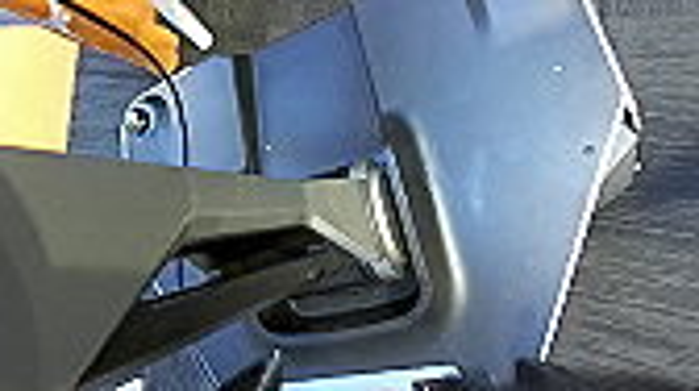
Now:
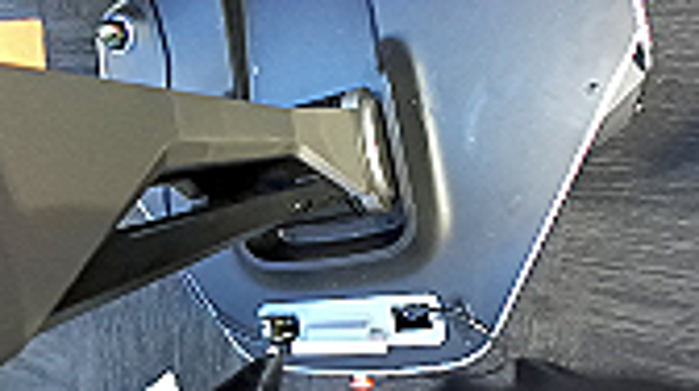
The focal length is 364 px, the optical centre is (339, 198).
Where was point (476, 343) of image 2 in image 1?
out of view
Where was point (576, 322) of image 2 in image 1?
out of view
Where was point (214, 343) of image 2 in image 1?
out of view
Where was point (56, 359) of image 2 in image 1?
out of view
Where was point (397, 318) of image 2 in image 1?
out of view
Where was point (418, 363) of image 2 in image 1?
out of view
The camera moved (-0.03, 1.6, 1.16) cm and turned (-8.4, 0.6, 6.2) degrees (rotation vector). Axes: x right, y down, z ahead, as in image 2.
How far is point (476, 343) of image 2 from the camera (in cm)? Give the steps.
Same point in image 1: out of view, so can't triangulate
Depth ~ 37.7 cm
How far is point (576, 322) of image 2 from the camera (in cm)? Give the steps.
Same point in image 1: out of view, so can't triangulate
Depth ~ 60.9 cm
